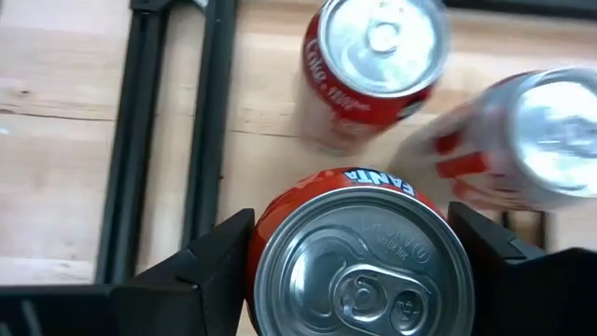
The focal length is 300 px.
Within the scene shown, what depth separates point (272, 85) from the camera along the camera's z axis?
24.5 centimetres

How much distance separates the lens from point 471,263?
0.211 ft

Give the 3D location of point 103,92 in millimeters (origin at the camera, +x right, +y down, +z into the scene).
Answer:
(-153, -60, 232)

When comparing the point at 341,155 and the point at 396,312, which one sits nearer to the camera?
the point at 396,312

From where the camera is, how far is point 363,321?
6.9 cm

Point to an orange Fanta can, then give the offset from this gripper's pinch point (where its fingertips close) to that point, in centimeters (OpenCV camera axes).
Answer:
(359, 271), offset (0.4, 0.4, -4.0)

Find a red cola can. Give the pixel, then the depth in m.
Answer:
[370,69], 0.121 m

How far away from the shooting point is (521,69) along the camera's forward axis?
0.259 meters

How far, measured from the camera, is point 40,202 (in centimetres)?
22.1

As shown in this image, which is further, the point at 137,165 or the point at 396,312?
the point at 137,165

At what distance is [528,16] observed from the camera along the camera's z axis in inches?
10.37

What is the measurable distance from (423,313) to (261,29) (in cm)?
24.2

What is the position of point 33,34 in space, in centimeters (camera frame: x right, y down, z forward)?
(-21.0, -10.7, 23.5)

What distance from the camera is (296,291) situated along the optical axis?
0.231ft

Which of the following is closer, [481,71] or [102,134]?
[102,134]

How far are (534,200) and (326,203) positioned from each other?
10.6cm

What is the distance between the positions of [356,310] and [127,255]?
19.2 centimetres

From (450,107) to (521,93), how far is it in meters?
0.135

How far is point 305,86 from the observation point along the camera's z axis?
144 mm
